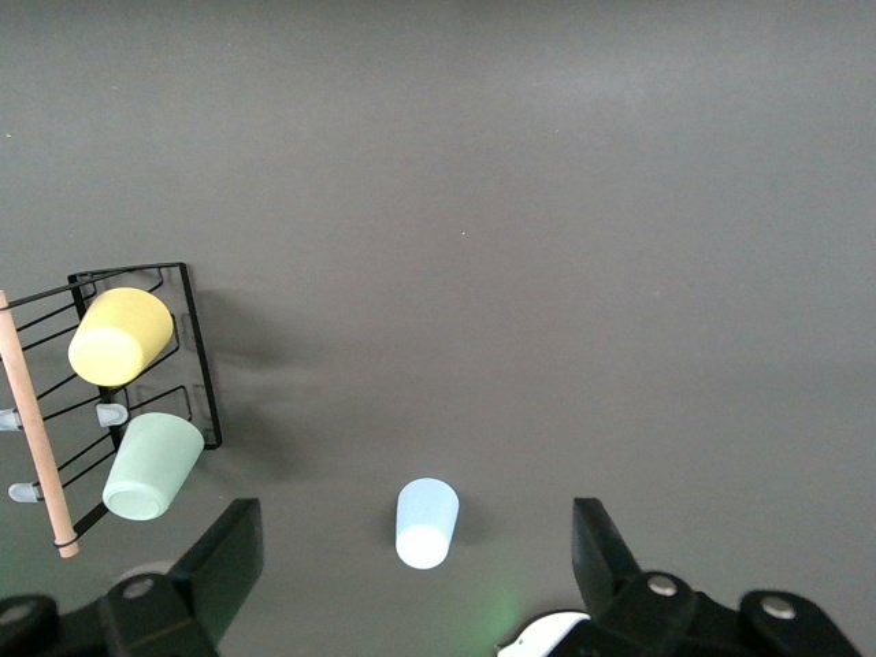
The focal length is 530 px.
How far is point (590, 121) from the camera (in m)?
0.526
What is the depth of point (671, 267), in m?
0.565
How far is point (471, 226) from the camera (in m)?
0.560
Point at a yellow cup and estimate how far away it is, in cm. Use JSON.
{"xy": [126, 327], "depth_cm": 46.3}
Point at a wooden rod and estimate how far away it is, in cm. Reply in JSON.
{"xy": [10, 348], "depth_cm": 41.4}
